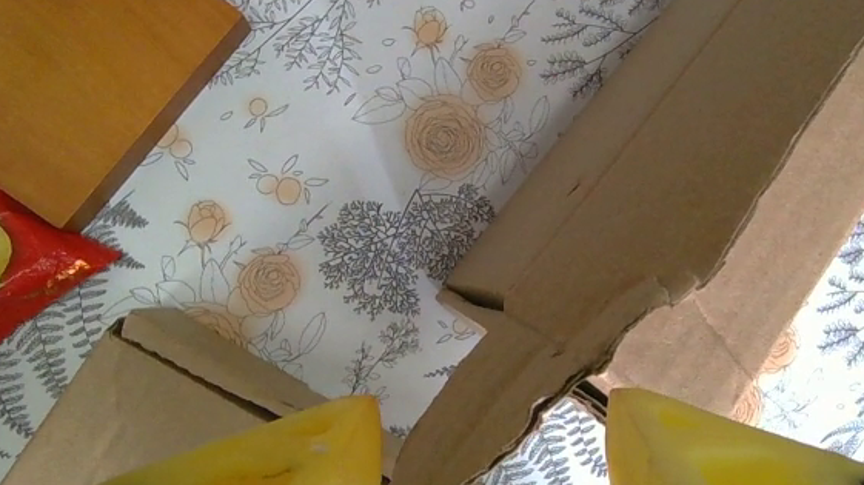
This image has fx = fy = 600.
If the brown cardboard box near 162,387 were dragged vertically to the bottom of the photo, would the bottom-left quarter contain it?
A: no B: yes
B
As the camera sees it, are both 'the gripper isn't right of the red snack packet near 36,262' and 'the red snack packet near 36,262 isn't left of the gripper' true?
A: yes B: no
B
